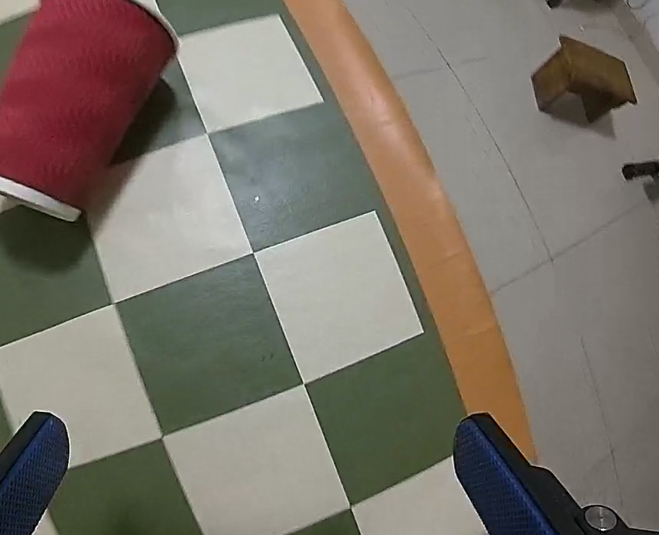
Query: From the camera's point of view, is the spot at pixel (24,462) or the spot at pixel (189,218) farther away?
Result: spot at pixel (189,218)
Query: Give me the depth of the spot at pixel (611,254). Use millimetres. Leave out the unit.
Result: 1217
Query: Can you estimate how far the spot at pixel (287,25) is from the spot at pixel (52,182) (millimetres)? Leave out the unit.
Result: 171
Query: How far is the spot at pixel (421,180) from where the picture was taken (millimetres)? Leave out the unit.
Result: 256
Query: Work out which of the spot at pixel (52,182) and the spot at pixel (392,243) is closer to the camera.
Result: spot at pixel (52,182)
Query: Under 500 millimeters from the camera, the spot at pixel (287,25)?
Result: yes
Query: How long would a straight line from the spot at pixel (611,254) to the spot at pixel (24,462) be (millimetres)? Leave out the unit.
Result: 1468
